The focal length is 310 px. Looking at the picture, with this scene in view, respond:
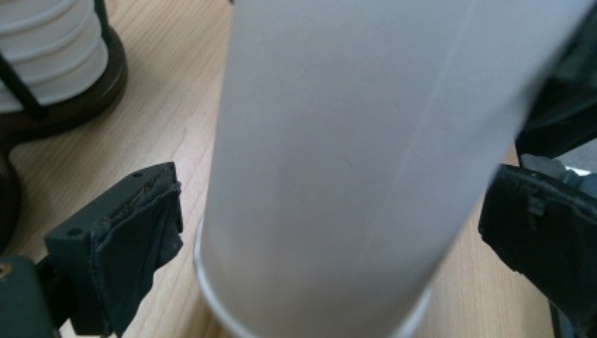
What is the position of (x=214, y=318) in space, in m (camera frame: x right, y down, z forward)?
(-0.039, 0.069, 0.141)

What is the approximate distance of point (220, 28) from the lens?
24.0 centimetres

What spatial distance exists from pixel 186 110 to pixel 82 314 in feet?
0.495

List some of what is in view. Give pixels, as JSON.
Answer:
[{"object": "single white paper cup", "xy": [338, 157]}]

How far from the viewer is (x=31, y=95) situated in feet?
0.470

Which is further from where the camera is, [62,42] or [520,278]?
[520,278]

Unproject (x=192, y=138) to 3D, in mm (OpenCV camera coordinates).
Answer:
(-64, -18, 184)

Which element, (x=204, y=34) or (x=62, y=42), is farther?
(x=204, y=34)

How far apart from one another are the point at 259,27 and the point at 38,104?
148 millimetres

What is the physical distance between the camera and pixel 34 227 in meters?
0.139

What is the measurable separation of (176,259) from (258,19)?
0.413 ft

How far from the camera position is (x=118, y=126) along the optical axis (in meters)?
0.175

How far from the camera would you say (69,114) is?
0.160 m

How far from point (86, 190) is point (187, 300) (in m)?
0.076

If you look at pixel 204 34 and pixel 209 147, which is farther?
pixel 204 34

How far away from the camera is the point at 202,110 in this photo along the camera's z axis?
0.196m

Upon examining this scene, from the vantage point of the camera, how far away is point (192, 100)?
0.651 ft

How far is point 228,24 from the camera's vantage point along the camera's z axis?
24.5 centimetres
